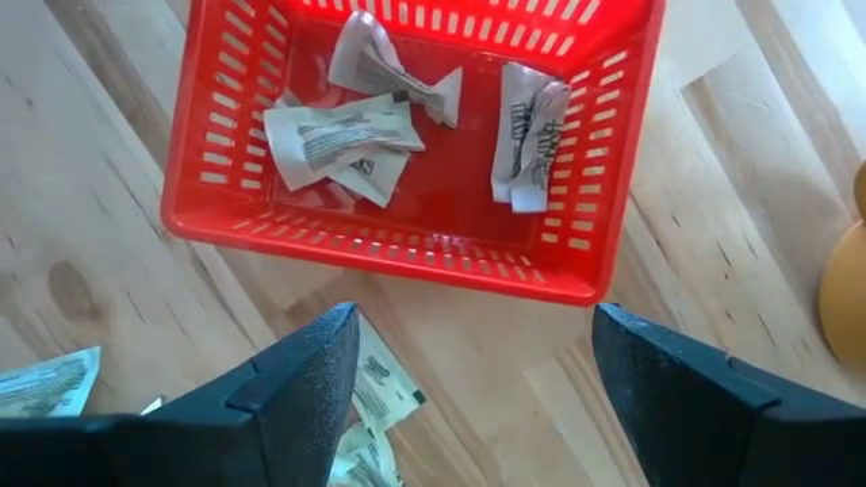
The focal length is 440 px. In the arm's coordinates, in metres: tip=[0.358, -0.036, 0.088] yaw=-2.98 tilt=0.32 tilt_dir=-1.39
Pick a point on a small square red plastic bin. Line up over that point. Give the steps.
Small square red plastic bin: at (447, 237)
Spot straight below the gripper: (472, 295)
Gap right in the image ≈ -0.009 m
Gap up in the image ≈ 0.019 m
Image right, in the arm's axes = (cos(yaw), sin(yaw)) = (cos(-2.98), sin(-2.98)) = (-0.987, -0.161)
Image up, in the arm's axes = (-sin(yaw), cos(yaw)) = (0.161, -0.987)
Move = gap right × image right + gap up × image up = -0.009 × (-0.987, -0.161) + 0.019 × (0.161, -0.987) = (0.012, -0.017) m
Target = tip + move = (0.358, -0.036) + (0.012, -0.017) = (0.370, -0.053) m
Length of the move = √(0.012² + (-0.017)²) = 0.021 m
Lined up to begin with (within 0.02 m)? 0.021 ≥ 0.02, so no
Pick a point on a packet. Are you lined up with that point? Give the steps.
Packet: at (368, 72)
Spot straight below the gripper: (472, 295)
Gap right in the image ≈ -0.042 m
Gap up in the image ≈ 0.088 m
Image right, in the arm's axes = (cos(yaw), sin(yaw)) = (cos(-2.98), sin(-2.98)) = (-0.987, -0.161)
Image up, in the arm's axes = (-sin(yaw), cos(yaw)) = (0.161, -0.987)
Move = gap right × image right + gap up × image up = -0.042 × (-0.987, -0.161) + 0.088 × (0.161, -0.987) = (0.056, -0.080) m
Target = tip + move = (0.358, -0.036) + (0.056, -0.080) = (0.414, -0.116) m
Length of the move = √(0.056² + (-0.080)²) = 0.098 m
Lined up (within 0.02 m)? 0.098 ≥ 0.02, so no
